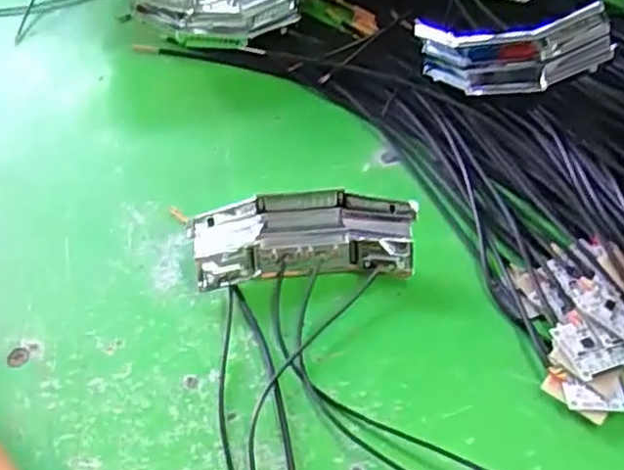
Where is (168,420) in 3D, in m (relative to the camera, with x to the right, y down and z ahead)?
(-0.058, 0.075, 0.277)

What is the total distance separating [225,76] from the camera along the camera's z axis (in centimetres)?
40.6

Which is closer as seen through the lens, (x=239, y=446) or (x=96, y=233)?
(x=239, y=446)

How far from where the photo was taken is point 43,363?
0.295 metres

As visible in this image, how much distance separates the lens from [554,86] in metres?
0.344

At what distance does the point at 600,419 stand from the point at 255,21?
0.282m

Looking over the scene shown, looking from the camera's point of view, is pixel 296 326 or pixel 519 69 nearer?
pixel 296 326

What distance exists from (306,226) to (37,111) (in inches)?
7.42

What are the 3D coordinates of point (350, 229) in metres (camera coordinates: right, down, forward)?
(0.018, -0.002, 0.315)

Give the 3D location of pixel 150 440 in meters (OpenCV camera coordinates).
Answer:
(-0.064, 0.081, 0.273)

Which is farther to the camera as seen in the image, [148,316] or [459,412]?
[148,316]

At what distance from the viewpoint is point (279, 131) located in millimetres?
381

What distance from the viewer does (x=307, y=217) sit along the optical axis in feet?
1.045

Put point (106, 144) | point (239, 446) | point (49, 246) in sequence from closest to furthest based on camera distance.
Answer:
point (239, 446) → point (49, 246) → point (106, 144)

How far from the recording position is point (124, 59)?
0.419m

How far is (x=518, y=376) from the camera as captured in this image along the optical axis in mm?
284

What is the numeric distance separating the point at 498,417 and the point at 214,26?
275mm

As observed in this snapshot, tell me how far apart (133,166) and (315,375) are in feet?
0.521

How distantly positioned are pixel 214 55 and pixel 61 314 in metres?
0.187

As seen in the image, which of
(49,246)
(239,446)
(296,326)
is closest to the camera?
(239,446)

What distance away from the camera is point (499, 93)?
36.0cm

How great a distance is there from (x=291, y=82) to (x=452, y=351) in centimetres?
18.9

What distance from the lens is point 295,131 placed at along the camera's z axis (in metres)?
0.381
